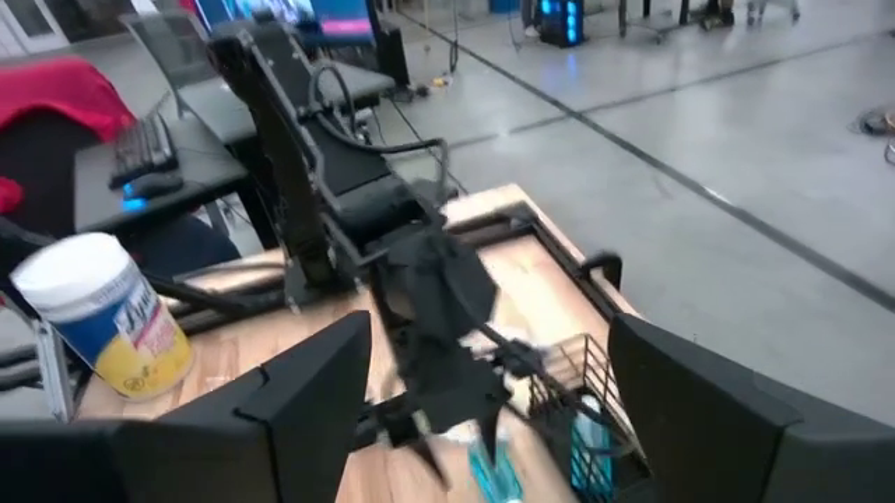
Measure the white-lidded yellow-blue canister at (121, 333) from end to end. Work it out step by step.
True size ≈ 23.2 cm
Opposite edges: (51, 244), (167, 390)
Size in the image = √((167 - 51)² + (390 - 244)²) = 186 px
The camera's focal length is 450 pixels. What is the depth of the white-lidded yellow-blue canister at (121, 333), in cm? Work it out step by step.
Depth = focal length · true size / size in the image = 450 · 23.2 / 186 = 56.1 cm
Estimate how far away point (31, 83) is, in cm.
130.6
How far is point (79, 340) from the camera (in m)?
0.538
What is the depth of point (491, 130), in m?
3.309
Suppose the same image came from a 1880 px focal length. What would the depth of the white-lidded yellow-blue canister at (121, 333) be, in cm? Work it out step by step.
Depth = focal length · true size / size in the image = 1880 · 23.2 / 186 = 234.5 cm
